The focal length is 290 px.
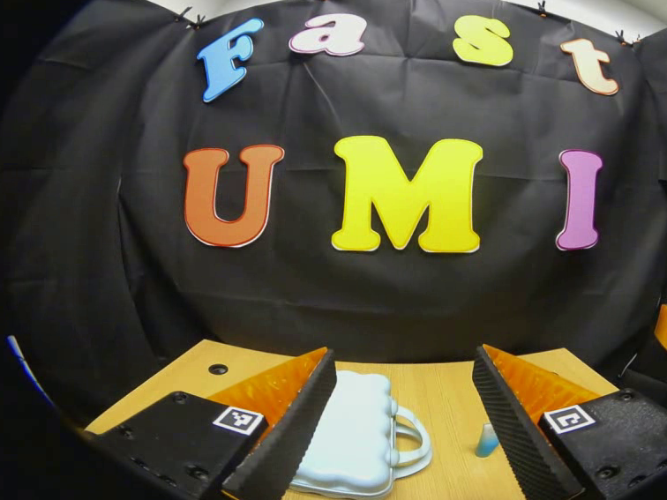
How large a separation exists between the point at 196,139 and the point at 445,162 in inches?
26.66

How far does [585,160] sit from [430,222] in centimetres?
47.3

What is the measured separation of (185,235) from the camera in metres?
0.713

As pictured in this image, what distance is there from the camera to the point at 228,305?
0.716 meters

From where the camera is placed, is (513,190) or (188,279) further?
(188,279)

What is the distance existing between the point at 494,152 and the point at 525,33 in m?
0.511

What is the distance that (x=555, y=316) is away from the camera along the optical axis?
1.812ft

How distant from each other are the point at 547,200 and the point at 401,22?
688 millimetres

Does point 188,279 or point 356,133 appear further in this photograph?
point 188,279

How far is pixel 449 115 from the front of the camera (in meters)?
0.544

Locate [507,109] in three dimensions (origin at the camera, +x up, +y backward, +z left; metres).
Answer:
(0.394, -0.509, -0.400)

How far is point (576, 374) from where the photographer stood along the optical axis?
44.4 centimetres

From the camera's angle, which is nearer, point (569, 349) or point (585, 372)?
point (585, 372)

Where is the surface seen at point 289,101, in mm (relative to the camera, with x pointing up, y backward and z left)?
(414, -623, 136)

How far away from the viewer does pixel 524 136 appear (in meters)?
0.508

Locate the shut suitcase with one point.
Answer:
[350,436]

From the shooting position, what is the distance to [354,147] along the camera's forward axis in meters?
0.601

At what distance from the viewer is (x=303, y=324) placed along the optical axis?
26.98 inches
